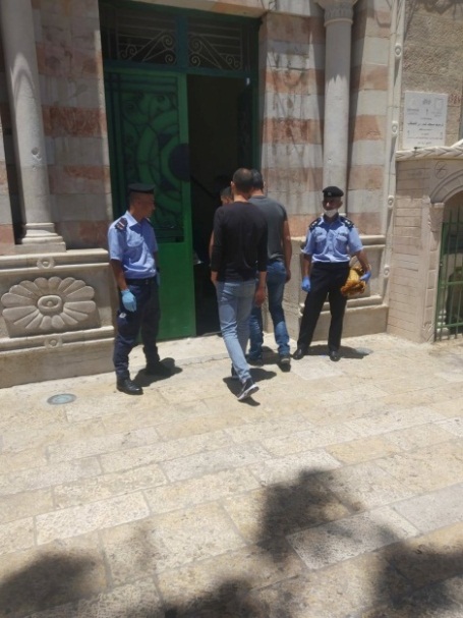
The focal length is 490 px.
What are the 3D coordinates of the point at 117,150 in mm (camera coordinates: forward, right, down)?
(5520, -1278, -1780)

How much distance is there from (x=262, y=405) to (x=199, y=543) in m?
1.84

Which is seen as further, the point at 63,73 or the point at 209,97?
the point at 209,97

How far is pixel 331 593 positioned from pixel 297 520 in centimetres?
53

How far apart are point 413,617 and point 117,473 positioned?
6.37 feet

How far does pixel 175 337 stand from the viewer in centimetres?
624

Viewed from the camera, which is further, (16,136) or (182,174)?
(182,174)

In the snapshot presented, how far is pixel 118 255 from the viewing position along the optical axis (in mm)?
4355

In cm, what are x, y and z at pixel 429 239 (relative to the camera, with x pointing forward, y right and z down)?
(582, 235, -82)

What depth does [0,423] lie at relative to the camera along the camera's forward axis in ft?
13.3

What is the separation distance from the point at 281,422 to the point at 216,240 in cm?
164

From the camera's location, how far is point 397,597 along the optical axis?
89.3 inches

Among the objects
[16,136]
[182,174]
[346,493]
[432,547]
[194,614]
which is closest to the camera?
[194,614]

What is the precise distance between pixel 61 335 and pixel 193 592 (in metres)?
3.09

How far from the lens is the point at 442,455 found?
3.49 m

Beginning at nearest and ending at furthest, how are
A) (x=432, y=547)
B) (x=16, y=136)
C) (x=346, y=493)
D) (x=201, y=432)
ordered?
(x=432, y=547)
(x=346, y=493)
(x=201, y=432)
(x=16, y=136)

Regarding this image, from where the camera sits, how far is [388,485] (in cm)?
313

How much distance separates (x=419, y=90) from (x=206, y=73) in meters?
2.66

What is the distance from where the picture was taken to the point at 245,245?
4297 millimetres

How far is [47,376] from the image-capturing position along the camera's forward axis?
487 cm

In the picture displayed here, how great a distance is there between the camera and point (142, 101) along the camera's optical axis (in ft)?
18.1

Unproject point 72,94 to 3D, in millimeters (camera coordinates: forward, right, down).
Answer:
(4973, -1603, -2168)

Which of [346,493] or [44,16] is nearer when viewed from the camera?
[346,493]
